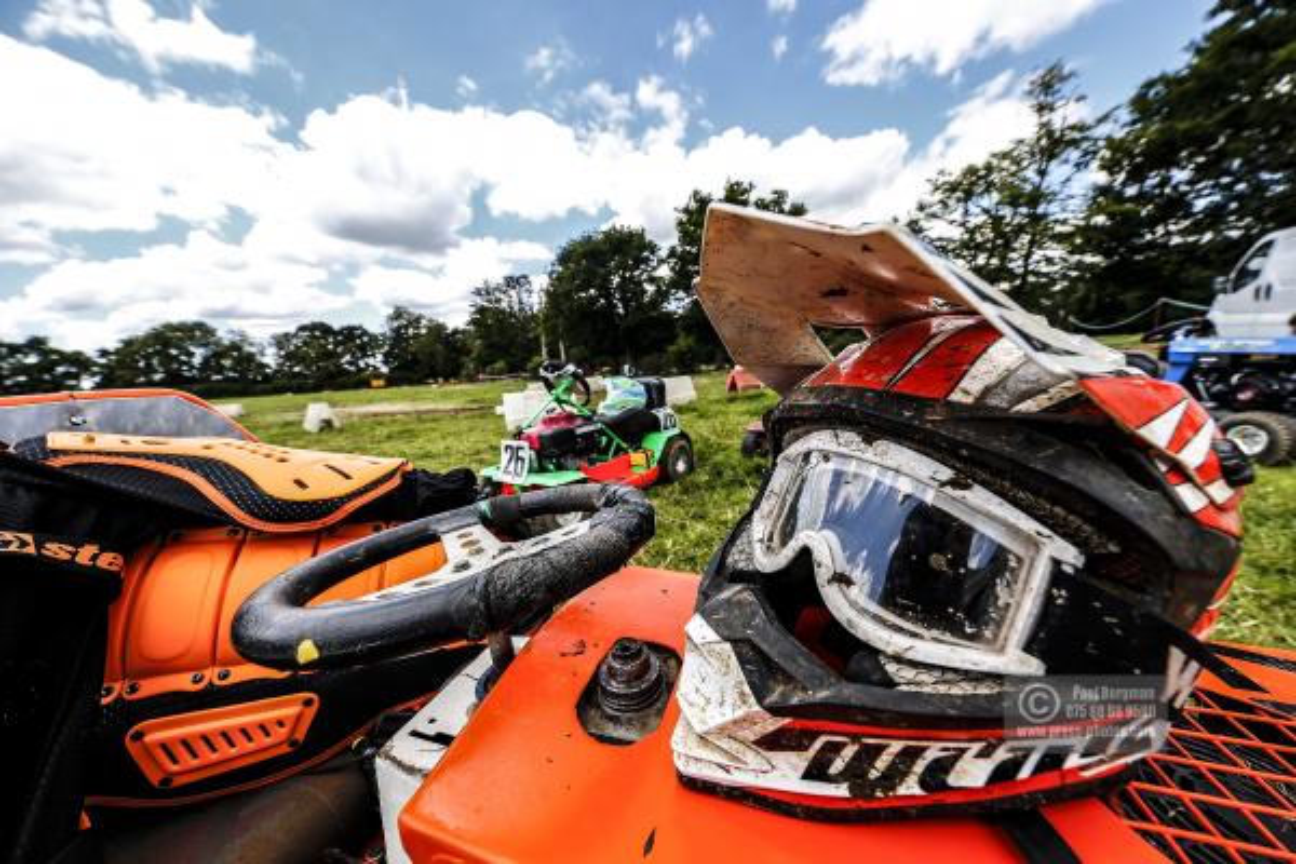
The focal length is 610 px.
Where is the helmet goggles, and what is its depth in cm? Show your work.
Position in the image: (912, 551)
Opposite edges: (774, 478), (1037, 616)
Size in the image = √((1037 - 774)² + (616 - 478)²) = 297 px
Actual size ≈ 16.6 cm
Distance = focal length · actual size / size in the image = 610 · 16.6 / 297 = 34.1 cm
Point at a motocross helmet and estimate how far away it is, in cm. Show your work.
Position in the image: (940, 538)
Opposite edges: (893, 227), (979, 806)
Size in the image = √((979 - 893)² + (806 - 227)²) = 585 px
Actual size ≈ 30.8 cm
Distance = focal length · actual size / size in the image = 610 · 30.8 / 585 = 32.1 cm
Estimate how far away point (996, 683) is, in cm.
30.1
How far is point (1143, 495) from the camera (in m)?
0.300
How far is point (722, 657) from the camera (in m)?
0.338
